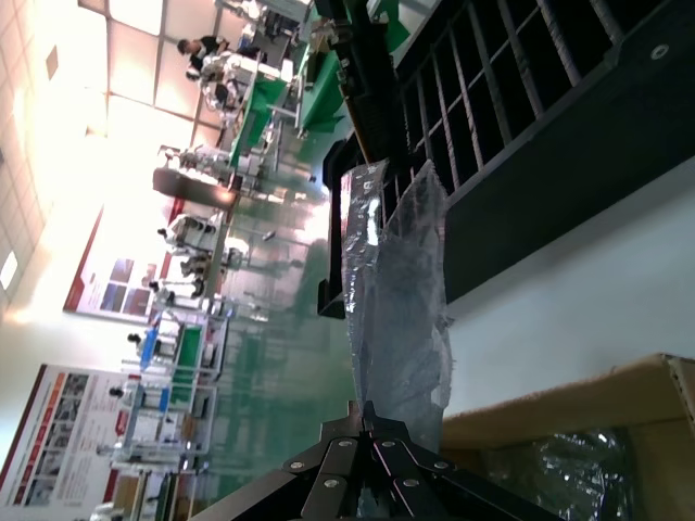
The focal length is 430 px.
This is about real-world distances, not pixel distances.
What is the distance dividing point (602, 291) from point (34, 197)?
24.721 ft

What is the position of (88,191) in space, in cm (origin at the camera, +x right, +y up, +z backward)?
(-432.3, 113.2, -713.1)

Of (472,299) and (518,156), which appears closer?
(518,156)

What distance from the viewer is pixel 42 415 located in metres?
5.960

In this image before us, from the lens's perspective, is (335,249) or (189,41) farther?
(189,41)

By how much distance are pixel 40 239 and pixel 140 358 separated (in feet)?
8.709

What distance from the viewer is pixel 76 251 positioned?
681.6cm

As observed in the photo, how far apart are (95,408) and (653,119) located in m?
7.437

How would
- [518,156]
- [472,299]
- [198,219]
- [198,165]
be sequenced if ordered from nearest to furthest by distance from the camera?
1. [518,156]
2. [472,299]
3. [198,219]
4. [198,165]

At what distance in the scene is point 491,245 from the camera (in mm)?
501

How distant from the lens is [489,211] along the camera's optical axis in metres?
0.441

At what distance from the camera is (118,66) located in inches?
258.16

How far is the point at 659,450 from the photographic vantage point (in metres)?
0.346

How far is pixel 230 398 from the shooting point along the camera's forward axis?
545.4 centimetres

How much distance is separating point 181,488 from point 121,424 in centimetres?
143.5

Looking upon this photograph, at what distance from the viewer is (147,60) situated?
652.7 centimetres

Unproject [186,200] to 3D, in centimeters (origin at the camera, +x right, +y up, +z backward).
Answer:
(-267.5, 98.6, -718.1)

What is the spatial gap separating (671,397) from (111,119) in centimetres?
845.5

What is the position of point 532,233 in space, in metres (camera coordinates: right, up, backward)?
(0.213, 0.028, -0.480)

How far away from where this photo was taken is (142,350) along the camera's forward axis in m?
6.023

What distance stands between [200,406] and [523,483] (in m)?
6.462

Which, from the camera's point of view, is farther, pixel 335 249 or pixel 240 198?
pixel 240 198

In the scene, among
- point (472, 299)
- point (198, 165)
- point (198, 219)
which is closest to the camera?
point (472, 299)
